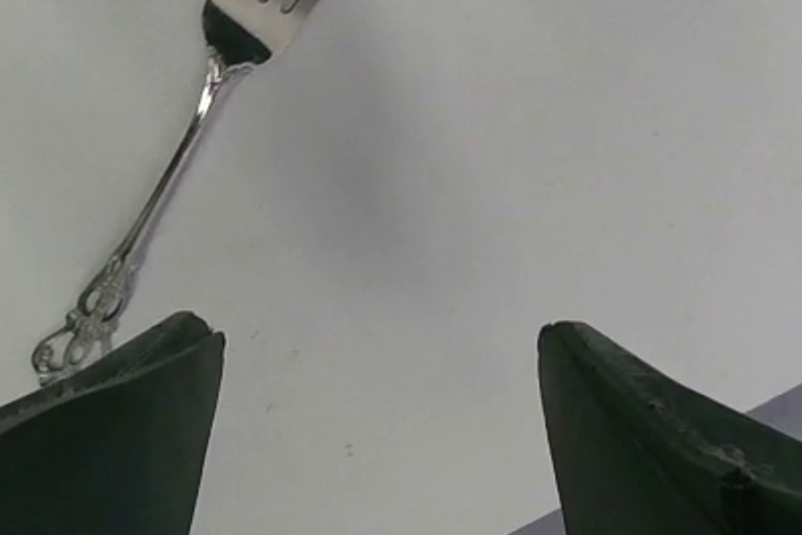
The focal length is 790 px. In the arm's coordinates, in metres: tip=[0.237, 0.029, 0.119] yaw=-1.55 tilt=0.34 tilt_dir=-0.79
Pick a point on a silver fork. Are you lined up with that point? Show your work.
Silver fork: at (259, 3)
Going straight down, the gripper lands at: (292, 81)
Gap right in the image ~ -0.007 m
Gap up in the image ~ 0.025 m
Image right, in the arm's axes = (cos(yaw), sin(yaw)) = (cos(-1.55), sin(-1.55)) = (0.021, -1.000)
Image up, in the arm's axes = (-sin(yaw), cos(yaw)) = (1.000, 0.021)
Move = gap right * image right + gap up * image up = -0.007 * (0.021, -1.000) + 0.025 * (1.000, 0.021) = (0.025, 0.008) m
Goal = tip + move = (0.237, 0.029) + (0.025, 0.008) = (0.262, 0.037) m
Distance to move = sqrt(0.025**2 + 0.008**2) = 0.026 m
Lined up (within 0.02 m)? 0.026 >= 0.02, so no
